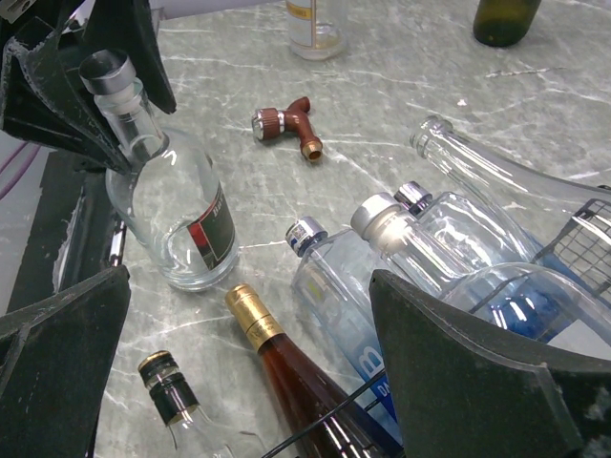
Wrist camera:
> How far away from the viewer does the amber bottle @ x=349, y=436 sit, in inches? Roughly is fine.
11 in
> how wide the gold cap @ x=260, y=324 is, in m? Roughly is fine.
0.03 m
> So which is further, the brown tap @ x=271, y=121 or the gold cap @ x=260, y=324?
The brown tap
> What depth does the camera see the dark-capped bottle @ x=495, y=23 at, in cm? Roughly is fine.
56 cm
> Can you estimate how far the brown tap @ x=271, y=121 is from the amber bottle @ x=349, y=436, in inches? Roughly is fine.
14 in
